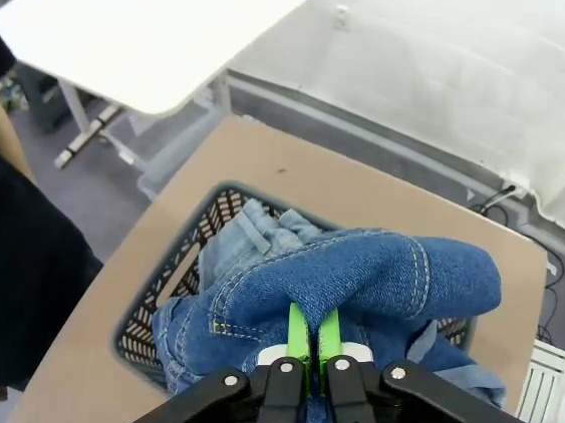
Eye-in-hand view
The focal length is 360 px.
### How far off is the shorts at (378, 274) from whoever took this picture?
That's 0.14 m.

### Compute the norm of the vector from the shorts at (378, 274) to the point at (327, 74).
About 1.69 m apart.

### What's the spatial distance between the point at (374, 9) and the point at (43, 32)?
Best guess: 1.21 m.

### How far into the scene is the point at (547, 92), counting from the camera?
Its depth is about 1.10 m.

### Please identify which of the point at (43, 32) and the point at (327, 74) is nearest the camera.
I'd say the point at (43, 32).

